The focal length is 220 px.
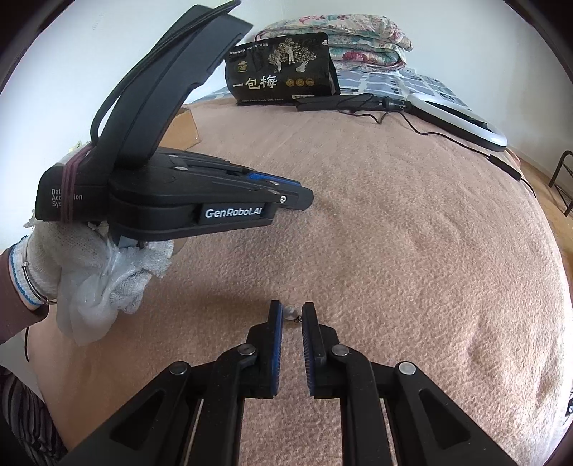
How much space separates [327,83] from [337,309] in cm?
38.2

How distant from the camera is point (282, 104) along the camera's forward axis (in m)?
0.384

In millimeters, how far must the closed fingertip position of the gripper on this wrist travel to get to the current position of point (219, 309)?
49

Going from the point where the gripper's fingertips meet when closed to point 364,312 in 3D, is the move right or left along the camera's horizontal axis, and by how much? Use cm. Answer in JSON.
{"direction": "right", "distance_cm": 4.6}

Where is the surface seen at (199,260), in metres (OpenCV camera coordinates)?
(-0.071, 0.009, 0.167)

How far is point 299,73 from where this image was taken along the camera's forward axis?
1.030ft

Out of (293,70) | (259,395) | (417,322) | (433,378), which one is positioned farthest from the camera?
(293,70)

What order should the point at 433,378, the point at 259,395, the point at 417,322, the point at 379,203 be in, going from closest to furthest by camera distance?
the point at 259,395 < the point at 433,378 < the point at 417,322 < the point at 379,203

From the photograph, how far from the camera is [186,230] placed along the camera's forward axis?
0.080 m

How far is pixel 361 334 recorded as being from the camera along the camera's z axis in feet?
0.395

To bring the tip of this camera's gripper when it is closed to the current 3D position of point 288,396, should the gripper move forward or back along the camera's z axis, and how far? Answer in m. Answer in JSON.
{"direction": "back", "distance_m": 0.025}

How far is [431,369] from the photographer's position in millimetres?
98

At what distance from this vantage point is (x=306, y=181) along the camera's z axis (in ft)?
0.689

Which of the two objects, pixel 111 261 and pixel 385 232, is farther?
pixel 385 232

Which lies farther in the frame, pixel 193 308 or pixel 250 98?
pixel 250 98

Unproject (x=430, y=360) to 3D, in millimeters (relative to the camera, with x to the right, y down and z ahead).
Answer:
(87, 68, 101)

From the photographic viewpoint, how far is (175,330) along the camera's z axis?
134 millimetres

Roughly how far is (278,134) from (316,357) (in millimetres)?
297

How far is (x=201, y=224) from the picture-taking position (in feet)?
0.274

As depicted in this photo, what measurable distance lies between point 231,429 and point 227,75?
55.0cm

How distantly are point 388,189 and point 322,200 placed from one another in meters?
0.067

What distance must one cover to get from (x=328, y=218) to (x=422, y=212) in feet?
0.288

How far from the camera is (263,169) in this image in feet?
0.766

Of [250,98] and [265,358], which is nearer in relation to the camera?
[265,358]

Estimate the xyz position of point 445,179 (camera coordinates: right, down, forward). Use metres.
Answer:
(0.180, -0.080, 0.195)

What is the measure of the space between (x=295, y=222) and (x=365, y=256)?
61mm

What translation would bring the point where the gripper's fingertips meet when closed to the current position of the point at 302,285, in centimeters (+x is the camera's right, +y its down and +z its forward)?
(0.9, -1.2, 1.5)
